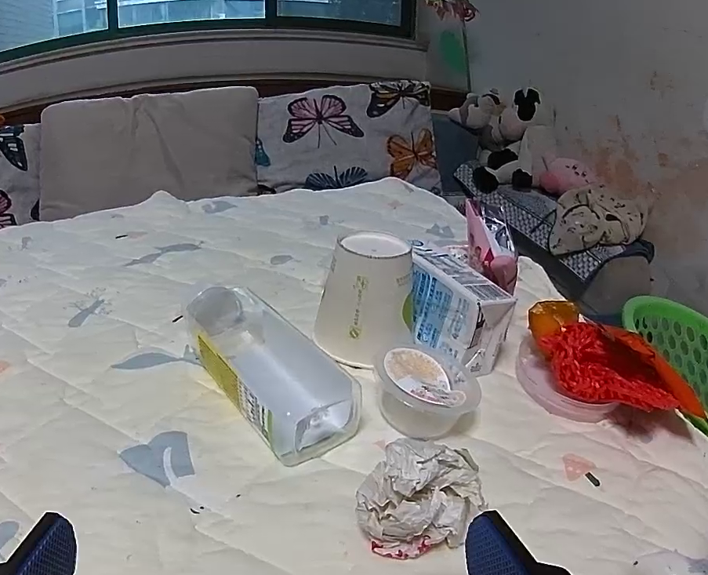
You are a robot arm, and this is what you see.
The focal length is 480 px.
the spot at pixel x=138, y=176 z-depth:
43.8 inches
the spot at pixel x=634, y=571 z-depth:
8.1 inches
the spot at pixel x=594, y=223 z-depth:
43.4 inches
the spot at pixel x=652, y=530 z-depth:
9.1 inches
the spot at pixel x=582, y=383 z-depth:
12.2 inches
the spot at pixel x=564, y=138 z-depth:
55.6 inches
